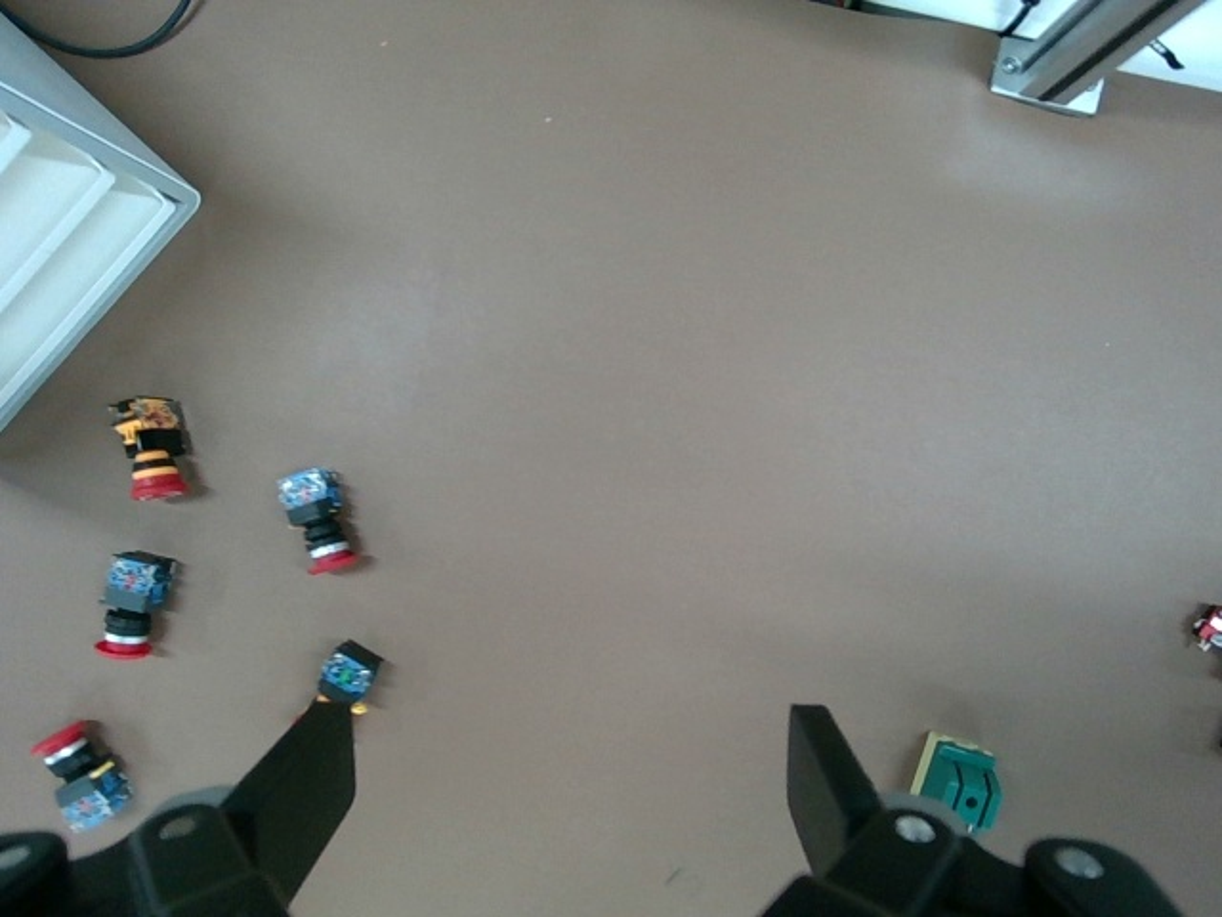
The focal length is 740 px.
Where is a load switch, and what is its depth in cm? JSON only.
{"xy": [959, 780], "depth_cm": 53.6}
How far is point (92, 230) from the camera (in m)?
0.514
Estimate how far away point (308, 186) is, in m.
0.568
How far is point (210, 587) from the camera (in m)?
0.585
